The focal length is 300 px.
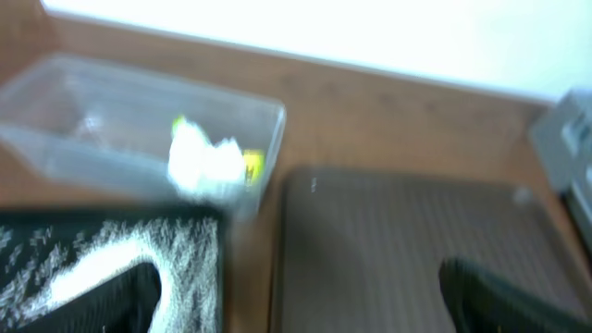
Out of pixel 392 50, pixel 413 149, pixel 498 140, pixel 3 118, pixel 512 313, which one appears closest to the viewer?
pixel 512 313

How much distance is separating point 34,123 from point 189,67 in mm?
263

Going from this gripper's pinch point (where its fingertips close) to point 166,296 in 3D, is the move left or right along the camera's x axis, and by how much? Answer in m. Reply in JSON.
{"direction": "left", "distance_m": 0.139}

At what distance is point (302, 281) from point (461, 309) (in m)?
0.28

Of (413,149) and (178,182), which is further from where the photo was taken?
(413,149)

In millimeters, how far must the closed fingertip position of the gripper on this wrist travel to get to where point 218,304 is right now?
265

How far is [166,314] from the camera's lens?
30.6cm

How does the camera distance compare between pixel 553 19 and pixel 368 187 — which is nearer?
pixel 368 187

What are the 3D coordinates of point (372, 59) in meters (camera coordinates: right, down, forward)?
(0.157, -0.229, 0.639)

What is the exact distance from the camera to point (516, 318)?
0.209 feet

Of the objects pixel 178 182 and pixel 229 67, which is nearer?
pixel 178 182

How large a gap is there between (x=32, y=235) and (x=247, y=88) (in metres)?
0.37

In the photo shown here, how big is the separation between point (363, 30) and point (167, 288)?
0.55 metres

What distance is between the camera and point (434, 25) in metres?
0.57

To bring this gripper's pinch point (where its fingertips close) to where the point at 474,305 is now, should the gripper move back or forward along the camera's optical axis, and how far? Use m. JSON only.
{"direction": "back", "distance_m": 0.017}

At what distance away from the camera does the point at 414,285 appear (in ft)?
1.19

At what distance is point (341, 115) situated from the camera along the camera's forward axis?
543 mm

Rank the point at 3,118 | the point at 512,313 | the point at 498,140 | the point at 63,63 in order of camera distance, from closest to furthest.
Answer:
the point at 512,313 < the point at 3,118 < the point at 63,63 < the point at 498,140

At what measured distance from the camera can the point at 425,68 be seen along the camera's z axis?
2.105 ft

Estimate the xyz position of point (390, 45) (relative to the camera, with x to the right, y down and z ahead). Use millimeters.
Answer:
(188, -248, 611)

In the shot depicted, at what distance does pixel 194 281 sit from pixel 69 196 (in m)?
0.20

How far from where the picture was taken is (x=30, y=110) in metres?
0.38

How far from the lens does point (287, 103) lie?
21.35 inches

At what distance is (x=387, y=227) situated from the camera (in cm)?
40.9

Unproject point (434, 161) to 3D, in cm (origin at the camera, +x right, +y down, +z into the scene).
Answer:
(22.8, -1.0, 50.4)

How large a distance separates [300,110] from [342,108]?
8.1 cm

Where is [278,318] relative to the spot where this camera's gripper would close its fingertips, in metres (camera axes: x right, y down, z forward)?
(-0.020, 0.128, 0.224)
